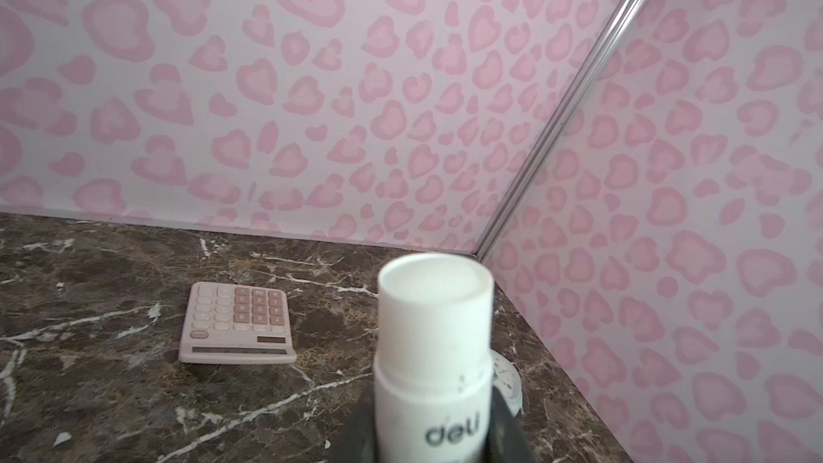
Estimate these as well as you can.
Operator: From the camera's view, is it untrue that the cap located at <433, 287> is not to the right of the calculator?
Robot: Yes
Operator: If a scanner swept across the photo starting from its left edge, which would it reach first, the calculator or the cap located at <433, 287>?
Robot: The calculator
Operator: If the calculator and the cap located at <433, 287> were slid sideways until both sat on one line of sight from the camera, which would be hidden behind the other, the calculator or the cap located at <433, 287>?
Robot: The calculator
